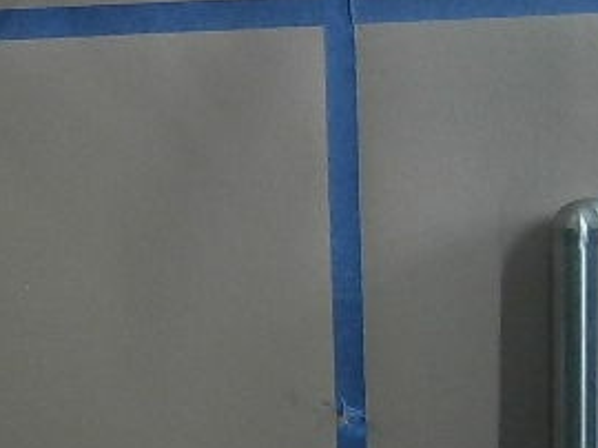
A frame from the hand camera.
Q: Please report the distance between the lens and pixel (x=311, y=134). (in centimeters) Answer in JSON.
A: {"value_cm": 33.6}
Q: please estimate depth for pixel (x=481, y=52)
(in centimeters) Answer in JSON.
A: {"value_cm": 33.5}
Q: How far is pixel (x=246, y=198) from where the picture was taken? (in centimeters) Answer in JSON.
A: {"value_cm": 33.7}
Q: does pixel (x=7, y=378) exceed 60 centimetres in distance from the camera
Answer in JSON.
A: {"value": false}
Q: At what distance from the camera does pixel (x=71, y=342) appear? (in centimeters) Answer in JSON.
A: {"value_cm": 34.1}
